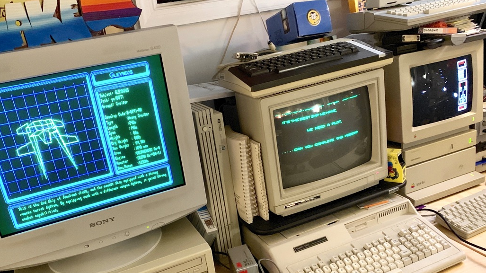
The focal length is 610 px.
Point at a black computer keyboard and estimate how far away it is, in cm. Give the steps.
Position in the image: (306, 63)
Endpoints: (230, 73), (390, 51)
Span in pixels = √((390 - 230)² + (73 - 51)²) = 162 px
Real span ≈ 34.4 cm
Depth = focal length · real span / span in pixels = 610 · 34.4 / 162 = 129.5 cm
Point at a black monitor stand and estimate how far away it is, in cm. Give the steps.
Position in the image: (320, 209)
Endpoints: (251, 231), (405, 183)
Span in pixels = √((405 - 251)² + (231 - 183)²) = 161 px
Real span ≈ 36.3 cm
Depth = focal length · real span / span in pixels = 610 · 36.3 / 161 = 137.5 cm
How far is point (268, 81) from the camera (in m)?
1.237
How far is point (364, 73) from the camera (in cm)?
135.2
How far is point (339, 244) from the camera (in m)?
1.352
